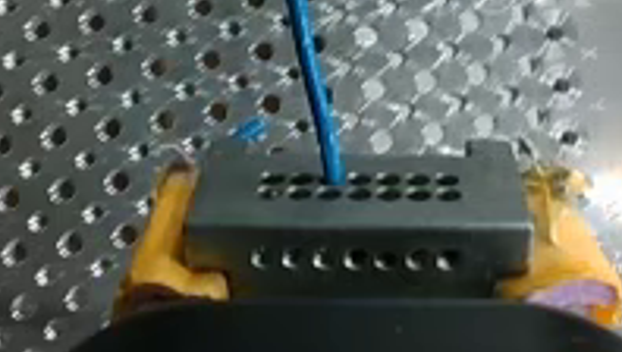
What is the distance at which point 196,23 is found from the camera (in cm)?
36.4

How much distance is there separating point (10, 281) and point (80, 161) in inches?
2.05

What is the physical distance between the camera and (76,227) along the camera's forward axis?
0.368 m

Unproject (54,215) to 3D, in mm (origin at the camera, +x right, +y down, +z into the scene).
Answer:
(-97, 15, 365)

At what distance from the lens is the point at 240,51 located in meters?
0.363

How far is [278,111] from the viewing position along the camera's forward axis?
36.3cm

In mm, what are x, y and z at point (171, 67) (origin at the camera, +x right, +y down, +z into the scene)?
(-53, -42, 365)

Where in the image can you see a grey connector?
[356,212]

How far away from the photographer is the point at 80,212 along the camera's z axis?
36.6cm

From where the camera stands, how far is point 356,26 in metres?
0.362

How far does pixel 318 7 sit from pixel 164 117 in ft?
0.240

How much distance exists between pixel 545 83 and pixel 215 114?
12.9cm

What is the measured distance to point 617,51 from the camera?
36.7 cm

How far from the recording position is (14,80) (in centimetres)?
36.9

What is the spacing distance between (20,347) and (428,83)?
18.5cm
